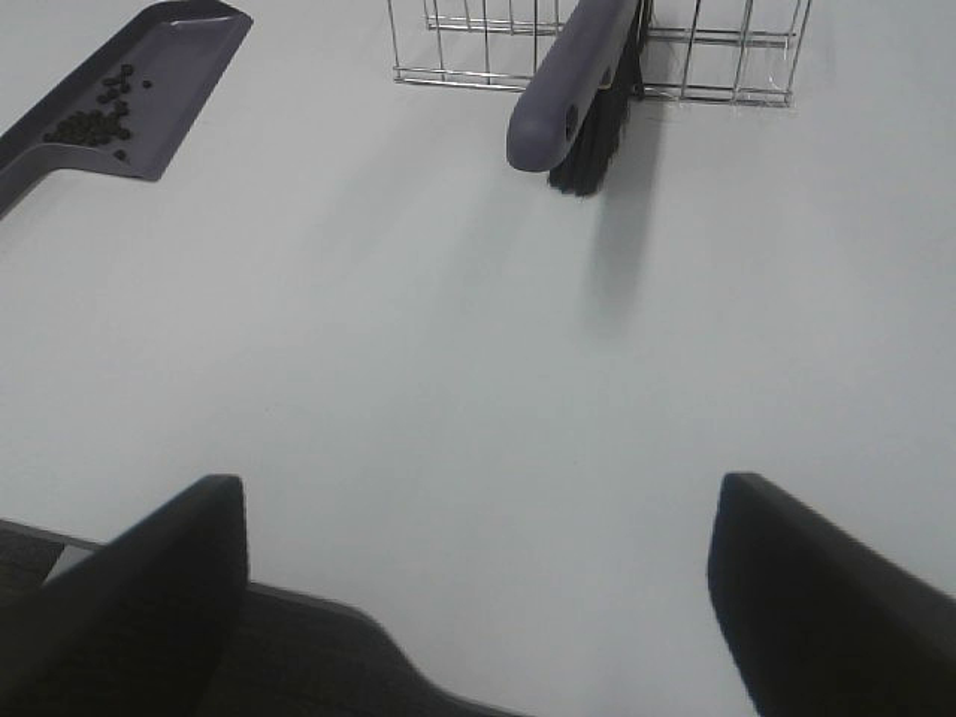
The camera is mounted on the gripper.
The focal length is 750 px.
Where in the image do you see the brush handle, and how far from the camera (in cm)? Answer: x=560, y=82, 33.8 cm
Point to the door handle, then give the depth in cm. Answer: No door handle in view, so I can't say.
